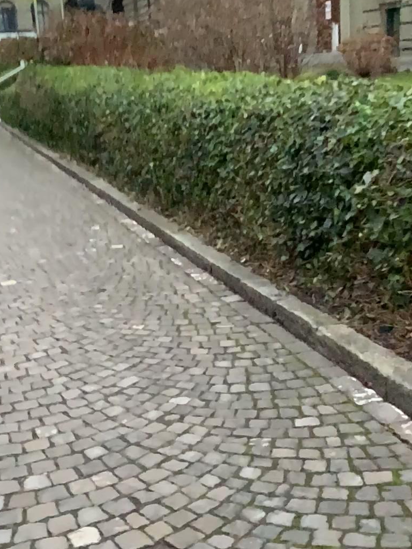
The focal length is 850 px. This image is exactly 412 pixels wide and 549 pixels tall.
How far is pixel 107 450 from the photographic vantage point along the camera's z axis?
3.23m

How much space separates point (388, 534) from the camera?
2.54m

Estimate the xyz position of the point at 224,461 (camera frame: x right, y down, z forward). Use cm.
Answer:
(7, 68, 308)

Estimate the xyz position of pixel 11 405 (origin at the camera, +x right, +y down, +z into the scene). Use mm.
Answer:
(-851, 573, 3716)

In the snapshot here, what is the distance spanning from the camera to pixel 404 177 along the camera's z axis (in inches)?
159

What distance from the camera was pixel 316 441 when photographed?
3.20 metres

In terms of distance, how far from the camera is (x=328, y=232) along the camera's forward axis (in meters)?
4.74

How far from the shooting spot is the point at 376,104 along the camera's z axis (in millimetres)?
4608

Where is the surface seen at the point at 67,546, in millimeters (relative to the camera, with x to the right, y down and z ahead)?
(-421, 827, 2597)

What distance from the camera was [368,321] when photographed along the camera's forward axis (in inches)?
169

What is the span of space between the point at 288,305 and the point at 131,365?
1.08 metres

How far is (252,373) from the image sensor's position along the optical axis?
3924 mm

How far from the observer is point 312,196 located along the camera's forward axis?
4900mm
